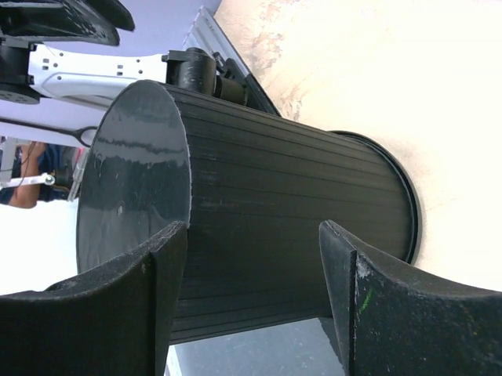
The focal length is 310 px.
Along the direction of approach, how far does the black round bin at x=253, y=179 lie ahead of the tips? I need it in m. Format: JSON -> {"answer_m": 0.045}
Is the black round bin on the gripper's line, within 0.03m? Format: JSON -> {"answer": true}
